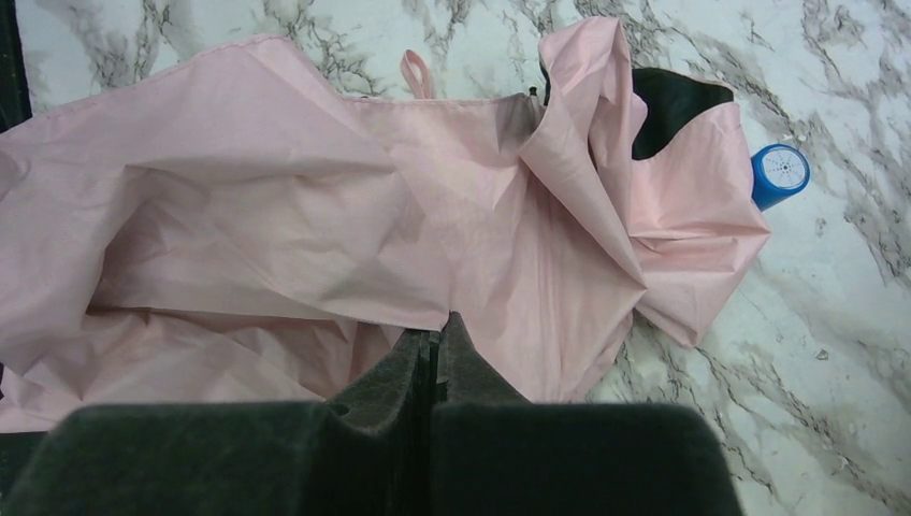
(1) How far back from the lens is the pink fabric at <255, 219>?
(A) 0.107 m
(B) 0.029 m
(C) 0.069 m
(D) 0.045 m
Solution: (A) 0.107 m
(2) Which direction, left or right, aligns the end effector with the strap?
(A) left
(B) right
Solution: (A) left
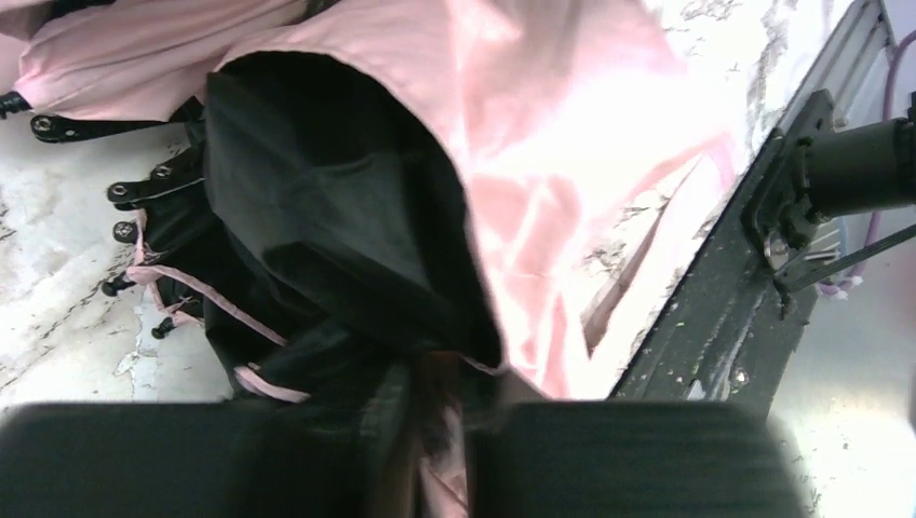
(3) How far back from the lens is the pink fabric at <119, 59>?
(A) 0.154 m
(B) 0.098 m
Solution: (B) 0.098 m
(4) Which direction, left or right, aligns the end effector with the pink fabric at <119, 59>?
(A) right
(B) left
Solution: (B) left
